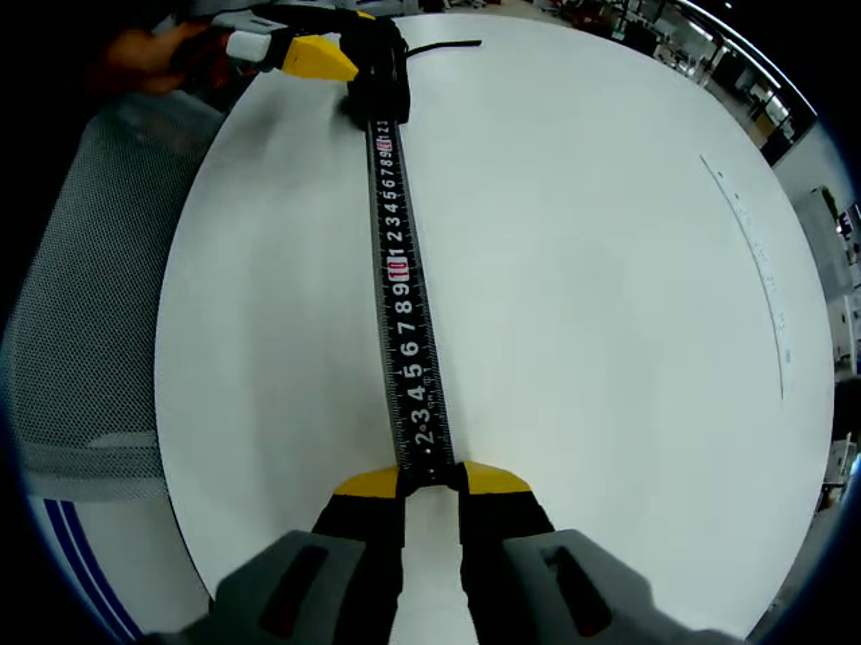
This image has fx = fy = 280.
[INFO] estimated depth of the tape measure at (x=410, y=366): 11.8 cm
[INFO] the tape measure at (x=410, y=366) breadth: 2.2 cm
